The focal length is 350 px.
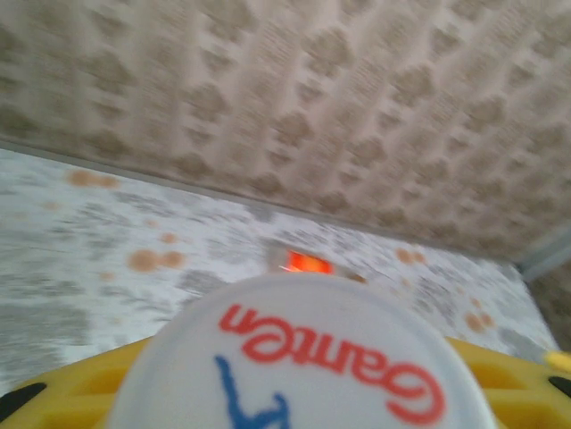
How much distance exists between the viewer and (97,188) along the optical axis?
55.4cm

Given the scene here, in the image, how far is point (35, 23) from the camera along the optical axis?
441 millimetres

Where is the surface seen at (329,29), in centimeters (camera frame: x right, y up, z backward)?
(5.4, 24.5, -45.6)

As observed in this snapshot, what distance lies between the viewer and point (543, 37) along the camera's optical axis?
47.0 centimetres

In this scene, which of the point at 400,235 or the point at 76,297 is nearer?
the point at 76,297

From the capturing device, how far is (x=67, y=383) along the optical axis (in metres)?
0.06

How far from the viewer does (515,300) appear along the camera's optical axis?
763 millimetres

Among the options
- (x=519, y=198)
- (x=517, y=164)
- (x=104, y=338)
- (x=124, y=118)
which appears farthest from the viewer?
(x=519, y=198)

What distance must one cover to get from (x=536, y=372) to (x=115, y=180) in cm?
61.7

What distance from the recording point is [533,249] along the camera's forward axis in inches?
33.61

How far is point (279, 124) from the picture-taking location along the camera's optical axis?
0.57 meters

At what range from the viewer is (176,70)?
493 mm

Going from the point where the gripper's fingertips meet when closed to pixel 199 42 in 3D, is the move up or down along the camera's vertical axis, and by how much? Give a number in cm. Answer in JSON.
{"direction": "up", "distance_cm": 26.6}

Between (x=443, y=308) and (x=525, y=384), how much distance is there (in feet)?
2.21

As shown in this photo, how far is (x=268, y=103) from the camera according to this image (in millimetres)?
536

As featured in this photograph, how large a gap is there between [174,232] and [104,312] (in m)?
0.16

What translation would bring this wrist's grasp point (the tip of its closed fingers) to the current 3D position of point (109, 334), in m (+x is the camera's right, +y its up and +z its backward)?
(-0.225, -0.114, -0.335)

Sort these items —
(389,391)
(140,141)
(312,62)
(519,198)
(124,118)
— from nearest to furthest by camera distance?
1. (389,391)
2. (312,62)
3. (124,118)
4. (140,141)
5. (519,198)

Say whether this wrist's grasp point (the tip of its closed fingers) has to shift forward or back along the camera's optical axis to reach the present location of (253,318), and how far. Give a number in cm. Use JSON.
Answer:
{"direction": "back", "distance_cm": 3.0}

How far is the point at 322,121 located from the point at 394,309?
52.5 cm

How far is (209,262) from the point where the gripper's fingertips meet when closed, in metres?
0.47

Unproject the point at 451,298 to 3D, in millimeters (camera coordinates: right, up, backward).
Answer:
(326, -168, -694)

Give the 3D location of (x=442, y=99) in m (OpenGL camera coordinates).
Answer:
(0.239, 0.180, -0.538)

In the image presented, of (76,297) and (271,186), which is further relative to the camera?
(271,186)

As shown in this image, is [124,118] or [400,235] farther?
[400,235]

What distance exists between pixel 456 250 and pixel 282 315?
0.84 metres

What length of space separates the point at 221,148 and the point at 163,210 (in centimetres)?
14.2
